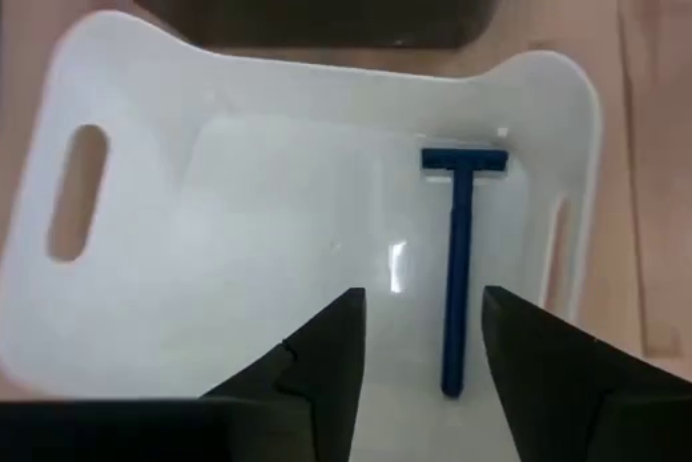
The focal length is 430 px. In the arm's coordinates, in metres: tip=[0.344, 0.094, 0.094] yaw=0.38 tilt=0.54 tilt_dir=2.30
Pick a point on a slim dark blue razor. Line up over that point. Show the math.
Slim dark blue razor: pixel (459, 266)
Going straight down, the gripper lands at: (455, 306)
Gap right in the picture ≈ 0.002 m
Gap up in the picture ≈ 0.019 m
Picture right, in the arm's axes = (cos(yaw), sin(yaw)) = (cos(0.38), sin(0.38)) = (0.929, 0.371)
Picture up, in the arm's axes = (-sin(yaw), cos(yaw)) = (-0.371, 0.929)
Move = gap right × picture right + gap up × picture up = 0.002 × (0.929, 0.371) + 0.019 × (-0.371, 0.929) = (-0.005, 0.018) m
Goal = tip + move = (0.344, 0.094) + (-0.005, 0.018) = (0.339, 0.112) m
Distance to move = √((-0.005)² + 0.018²) = 0.019 m
Already lined up (within 0.02 m)? 0.019 < 0.02, so yes
